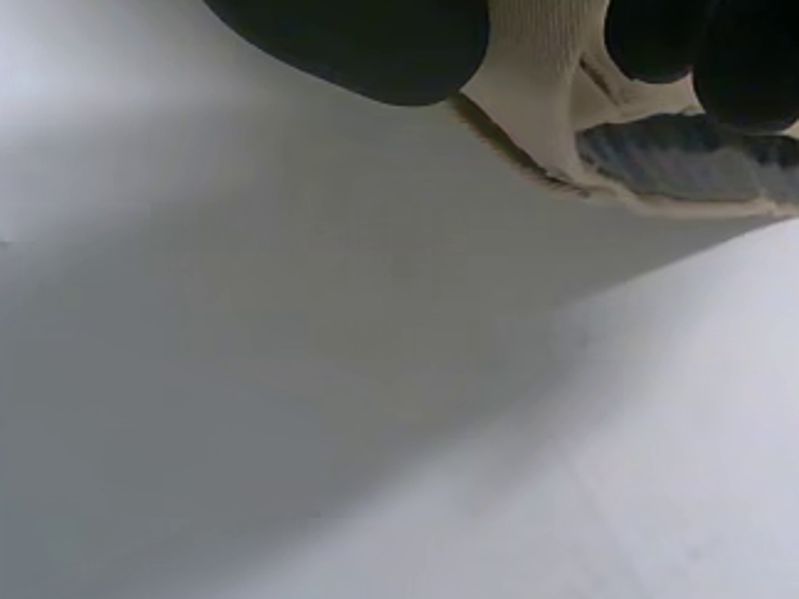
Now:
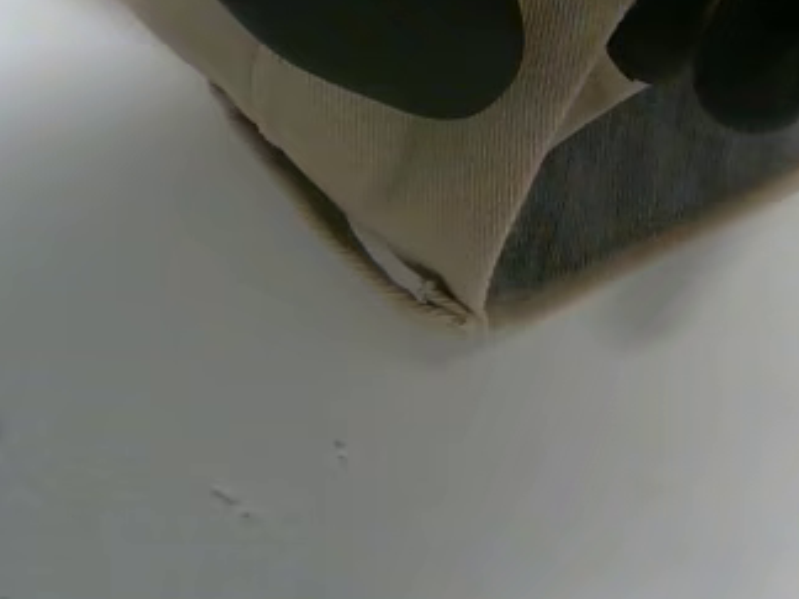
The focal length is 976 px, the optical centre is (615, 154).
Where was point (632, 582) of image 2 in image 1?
out of view
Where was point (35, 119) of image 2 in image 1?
out of view
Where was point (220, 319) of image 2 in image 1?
out of view
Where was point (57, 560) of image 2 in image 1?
out of view
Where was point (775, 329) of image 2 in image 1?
out of view
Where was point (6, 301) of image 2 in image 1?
out of view
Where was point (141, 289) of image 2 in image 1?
out of view
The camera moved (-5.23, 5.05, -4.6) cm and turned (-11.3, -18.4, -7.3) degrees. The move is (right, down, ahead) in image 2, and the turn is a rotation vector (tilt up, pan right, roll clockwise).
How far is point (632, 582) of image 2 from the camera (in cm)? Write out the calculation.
Same point in image 1: out of view, so can't triangulate
Estimated depth ~ 16.1 cm
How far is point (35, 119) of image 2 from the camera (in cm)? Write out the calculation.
Same point in image 1: out of view, so can't triangulate
Estimated depth ~ 14.6 cm
